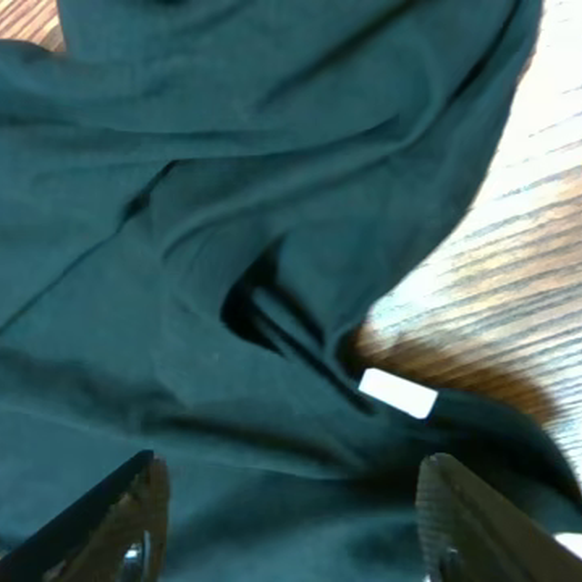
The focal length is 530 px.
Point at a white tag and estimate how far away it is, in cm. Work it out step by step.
Pixel: (395, 393)
Opposite edges: (363, 379), (432, 407)
Span in pixels = √((432 - 363)² + (407 - 379)²) = 74 px
Actual span ≈ 3.0 cm
Depth = focal length · actual span / span in pixels = 530 · 3.0 / 74 = 21.5 cm
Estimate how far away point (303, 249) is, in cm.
21.8
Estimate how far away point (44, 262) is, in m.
0.260
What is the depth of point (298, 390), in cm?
23.5
